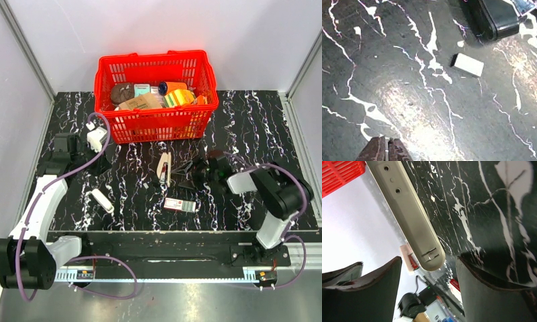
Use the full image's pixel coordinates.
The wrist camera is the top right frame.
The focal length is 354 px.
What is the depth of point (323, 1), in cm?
29.0
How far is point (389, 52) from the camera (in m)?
0.298
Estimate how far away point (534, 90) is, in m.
0.320
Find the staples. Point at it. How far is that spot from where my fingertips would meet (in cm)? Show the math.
Where the fingertips would meet: pixel (385, 148), depth ≈ 14.9 cm
Staples: pixel (467, 64), depth ≈ 30.3 cm
Forward = object depth - fingertip depth = 30.3 - 14.9 = 15.4 cm
Right of the fingertips ≈ 6.9 cm
Down from the fingertips ≈ -5.1 cm
Total distance = sqrt(forward^2 + right^2 + down^2) = sqrt(15.4^2 + 6.9^2 + (-5.1)^2) = 17.6 cm
